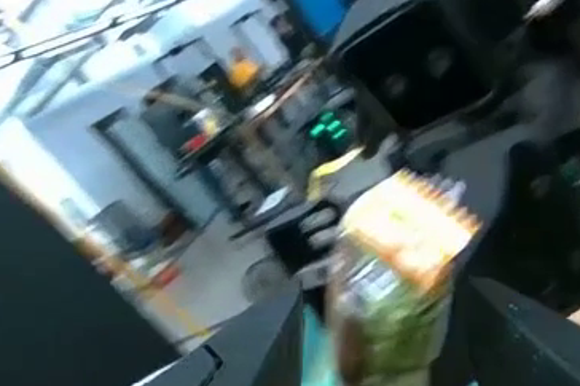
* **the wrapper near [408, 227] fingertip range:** 17 mm.
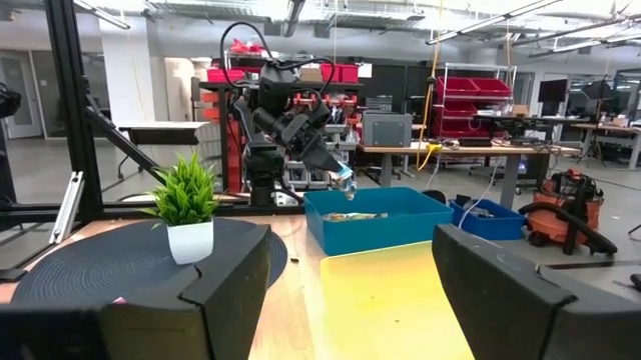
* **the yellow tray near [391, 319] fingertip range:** 325 mm.
